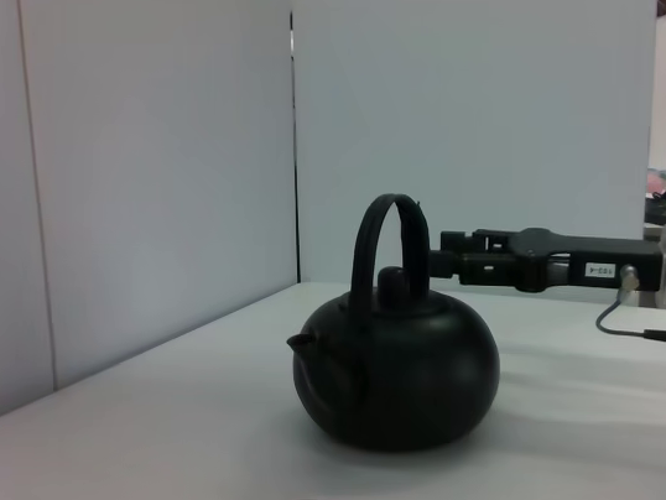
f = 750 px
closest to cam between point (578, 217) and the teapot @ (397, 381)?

teapot @ (397, 381)

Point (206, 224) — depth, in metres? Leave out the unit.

0.800

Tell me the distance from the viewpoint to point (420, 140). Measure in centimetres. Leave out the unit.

90.8

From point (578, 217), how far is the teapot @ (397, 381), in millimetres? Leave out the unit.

480

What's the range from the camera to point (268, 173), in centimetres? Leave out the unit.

91.3

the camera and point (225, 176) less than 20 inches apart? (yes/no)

no

